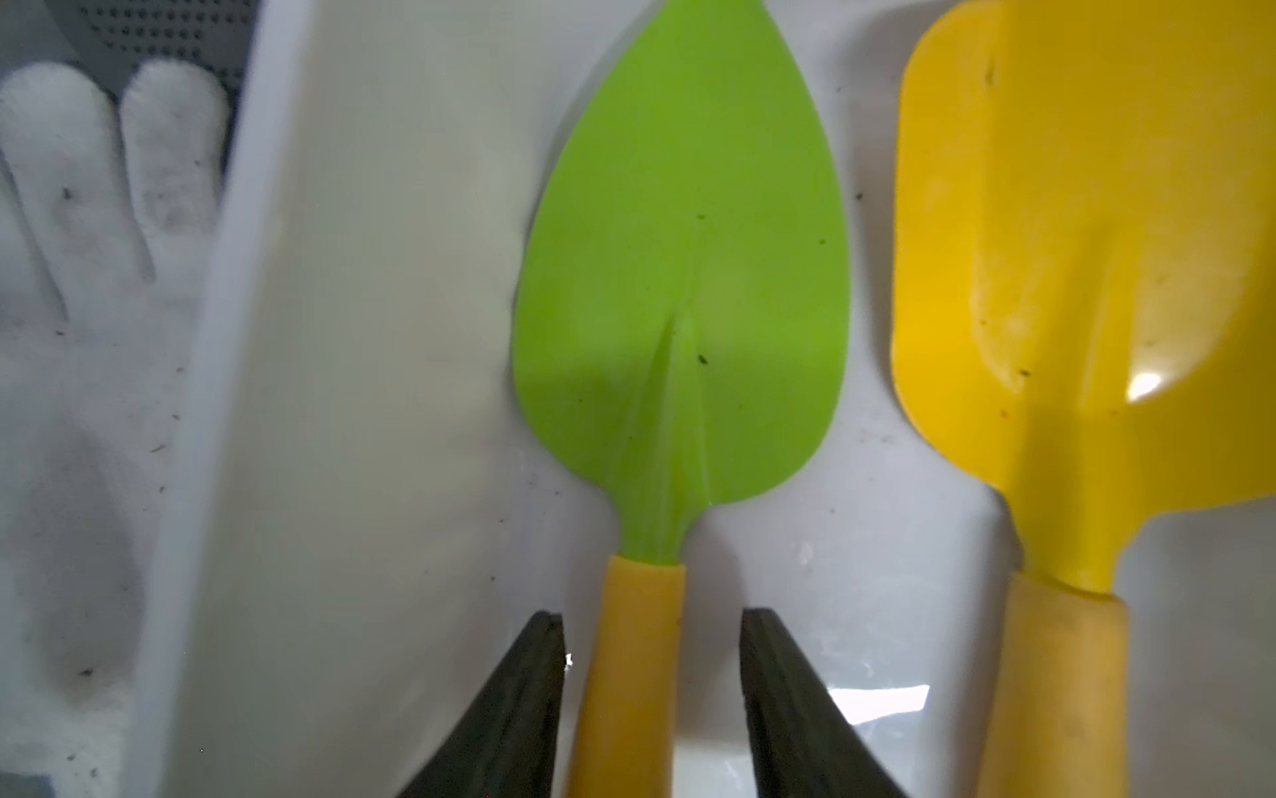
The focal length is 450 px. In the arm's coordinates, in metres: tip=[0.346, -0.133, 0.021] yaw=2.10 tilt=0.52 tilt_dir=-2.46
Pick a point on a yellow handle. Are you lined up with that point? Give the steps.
Yellow handle: at (622, 752)
Where the gripper would land: (644, 638)
Offset right in the picture ≈ -0.003 m
Offset up in the picture ≈ -0.013 m
Picture right, in the arm's axes = (cos(yaw), sin(yaw)) = (cos(2.10), sin(2.10)) = (-0.505, 0.863)
Picture up, in the arm's axes = (-sin(yaw), cos(yaw)) = (-0.863, -0.505)
Move = offset right × picture right + offset up × picture up = -0.003 × (-0.505, 0.863) + (-0.013) × (-0.863, -0.505) = (0.013, 0.004) m
New position = tip + move = (0.346, -0.133) + (0.013, 0.004) = (0.359, -0.129) m
Length of the move = √(0.013² + 0.004²) = 0.014 m
Lined up (within 0.02 m)? 0.014 < 0.02, so yes
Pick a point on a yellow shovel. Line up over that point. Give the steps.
Yellow shovel: at (1083, 356)
Where the gripper would land: (644, 638)
Offset right in the picture ≈ 0.085 m
Offset up in the picture ≈ 0.054 m
Picture right, in the arm's axes = (cos(yaw), sin(yaw)) = (cos(2.10), sin(2.10)) = (-0.505, 0.863)
Picture up, in the arm's axes = (-sin(yaw), cos(yaw)) = (-0.863, -0.505)
Move = offset right × picture right + offset up × picture up = 0.085 × (-0.505, 0.863) + 0.054 × (-0.863, -0.505) = (-0.090, 0.046) m
New position = tip + move = (0.346, -0.133) + (-0.090, 0.046) = (0.256, -0.087) m
Length of the move = √((-0.090)² + 0.046²) = 0.101 m
Lined up to begin with (within 0.02 m)? 0.101 ≥ 0.02, so no
